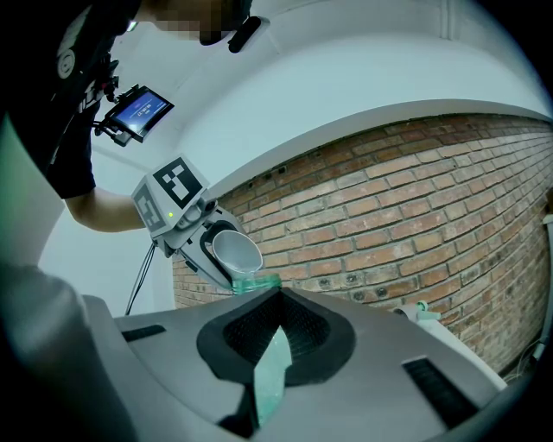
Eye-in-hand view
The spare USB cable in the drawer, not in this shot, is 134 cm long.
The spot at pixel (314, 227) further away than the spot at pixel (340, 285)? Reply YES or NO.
YES
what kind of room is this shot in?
indoors, white walls and ceiling
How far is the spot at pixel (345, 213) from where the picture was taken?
0.437 m
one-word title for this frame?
Handheld
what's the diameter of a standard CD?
120 mm
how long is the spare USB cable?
134 cm
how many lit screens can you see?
just one
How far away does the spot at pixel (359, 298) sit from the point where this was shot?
0.355 m
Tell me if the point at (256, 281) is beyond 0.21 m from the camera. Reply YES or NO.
NO
